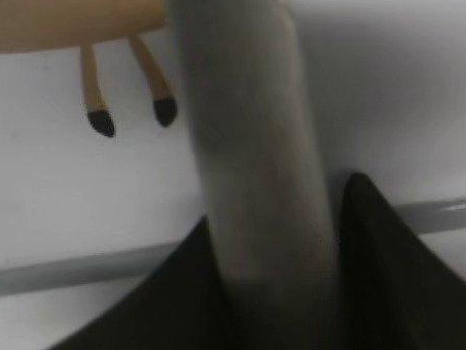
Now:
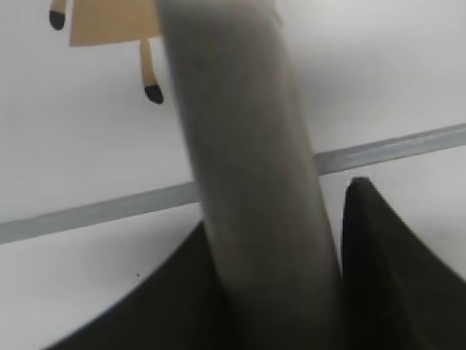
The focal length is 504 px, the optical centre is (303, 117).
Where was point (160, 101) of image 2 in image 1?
[112, 133]
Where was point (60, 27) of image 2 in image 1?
out of view
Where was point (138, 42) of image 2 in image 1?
[77, 49]
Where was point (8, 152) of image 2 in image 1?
out of view
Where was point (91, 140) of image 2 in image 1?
[19, 181]
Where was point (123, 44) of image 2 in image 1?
[56, 52]
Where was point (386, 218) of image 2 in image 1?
on the gripper
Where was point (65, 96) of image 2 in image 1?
out of view
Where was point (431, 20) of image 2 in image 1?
out of view
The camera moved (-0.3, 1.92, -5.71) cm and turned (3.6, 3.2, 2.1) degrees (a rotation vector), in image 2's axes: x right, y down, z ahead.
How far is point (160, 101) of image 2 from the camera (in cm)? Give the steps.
Same point in image 1: (112, 133)
Lens distortion: small
Without the rotation = (112, 133) rotated by (-3.6, -3.2, -2.1) degrees = (79, 173)
Disparity in x = 79 - 160 = -81 px
Pixels from centre = 79 - 303 = -224 px
Depth = (focal length × move right - pixels from centre × move ahead) / disparity = (504 × (-0.3) - (-224) × (-5.71)) / (-81) = (-151.2 - 1279.04) / (-81) = -1430.24 / (-81) = 17.7 cm
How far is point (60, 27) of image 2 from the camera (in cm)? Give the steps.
Same point in image 1: out of view, so can't triangulate
Depth by eye ≈ 17.1 cm
